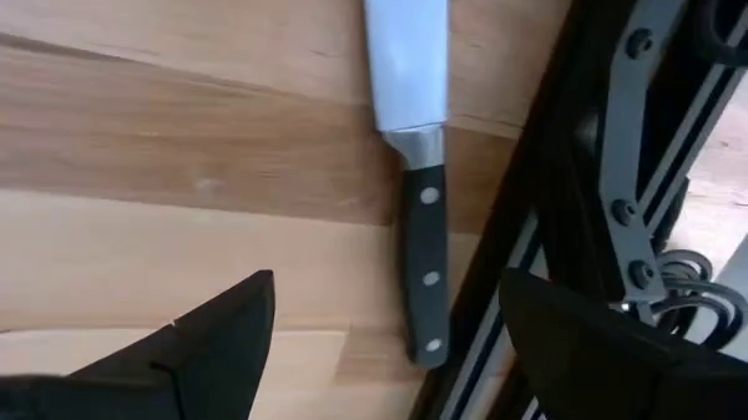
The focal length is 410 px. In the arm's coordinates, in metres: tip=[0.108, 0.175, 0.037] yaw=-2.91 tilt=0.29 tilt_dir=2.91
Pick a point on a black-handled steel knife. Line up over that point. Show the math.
Black-handled steel knife: pixel (415, 177)
Going straight down, the gripper lands at: (340, 183)
Gap right in the image ~ 0.027 m
Gap up in the image ~ 0.005 m
Image right, in the arm's axes = (cos(yaw), sin(yaw)) = (cos(-2.91), sin(-2.91)) = (-0.973, -0.230)
Image up, in the arm's axes = (-sin(yaw), cos(yaw)) = (0.230, -0.973)
Move = gap right * image right + gap up * image up = 0.027 * (-0.973, -0.230) + 0.005 * (0.230, -0.973) = (-0.025, -0.011) m
Target = tip + move = (0.108, 0.175) + (-0.025, -0.011) = (0.083, 0.164) m
Length of the move = sqrt((-0.025)**2 + (-0.011)**2) = 0.027 m
Lined up to begin with (within 0.02 m)? 0.027 >= 0.02, so no
